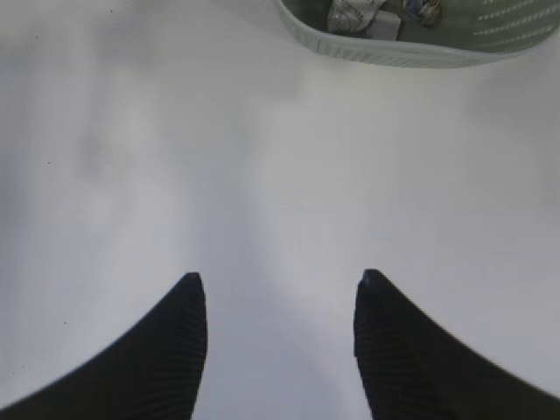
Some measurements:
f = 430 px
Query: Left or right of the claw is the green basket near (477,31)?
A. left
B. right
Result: B
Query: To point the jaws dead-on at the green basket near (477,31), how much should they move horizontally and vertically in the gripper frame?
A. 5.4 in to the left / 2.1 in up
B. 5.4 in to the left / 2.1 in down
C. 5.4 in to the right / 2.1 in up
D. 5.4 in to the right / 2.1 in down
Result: C
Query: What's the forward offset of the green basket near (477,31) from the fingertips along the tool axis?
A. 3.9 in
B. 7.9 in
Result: B
